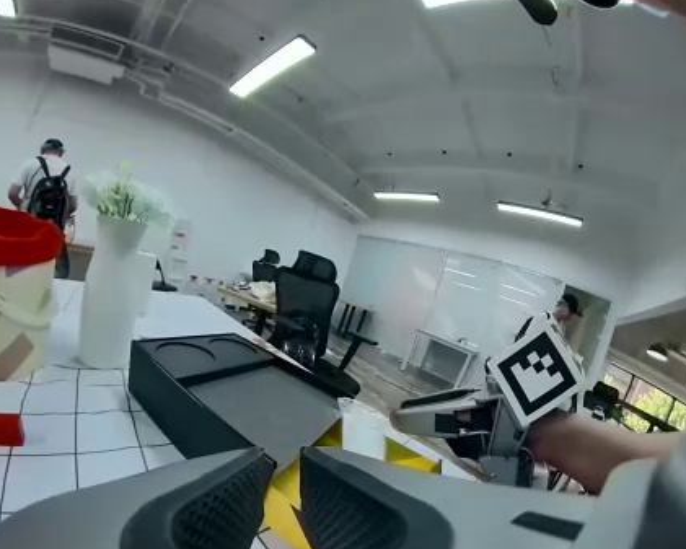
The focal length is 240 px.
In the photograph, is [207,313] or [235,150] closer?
[207,313]

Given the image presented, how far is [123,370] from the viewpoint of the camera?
0.264 m

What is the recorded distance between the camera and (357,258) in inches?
237.34

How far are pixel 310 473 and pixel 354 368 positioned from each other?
3.348 metres

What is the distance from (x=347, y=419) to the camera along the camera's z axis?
0.282 m

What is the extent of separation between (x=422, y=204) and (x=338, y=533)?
5.970 meters

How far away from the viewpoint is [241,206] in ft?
12.842

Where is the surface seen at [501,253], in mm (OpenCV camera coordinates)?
(2882, -467, 4428)

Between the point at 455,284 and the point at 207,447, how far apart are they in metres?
5.026

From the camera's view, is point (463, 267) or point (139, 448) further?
point (463, 267)

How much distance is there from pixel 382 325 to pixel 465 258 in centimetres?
206.4

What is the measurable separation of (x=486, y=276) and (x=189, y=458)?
16.679ft

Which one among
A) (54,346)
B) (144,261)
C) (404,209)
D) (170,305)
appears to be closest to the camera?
(54,346)

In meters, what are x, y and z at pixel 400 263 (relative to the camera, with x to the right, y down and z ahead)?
(1.204, -0.252, 5.402)

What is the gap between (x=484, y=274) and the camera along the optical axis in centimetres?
445.8

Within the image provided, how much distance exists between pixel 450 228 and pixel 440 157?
1.400m

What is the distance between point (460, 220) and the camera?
4992 millimetres

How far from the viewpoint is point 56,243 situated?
20.3cm

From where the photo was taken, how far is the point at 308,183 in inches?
191.66

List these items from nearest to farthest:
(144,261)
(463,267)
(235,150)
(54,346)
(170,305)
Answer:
(54,346), (144,261), (170,305), (235,150), (463,267)

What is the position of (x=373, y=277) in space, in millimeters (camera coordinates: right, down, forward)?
(685, 66, 5608)

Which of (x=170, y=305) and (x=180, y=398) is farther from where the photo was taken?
(x=170, y=305)

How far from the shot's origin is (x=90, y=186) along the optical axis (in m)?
0.217
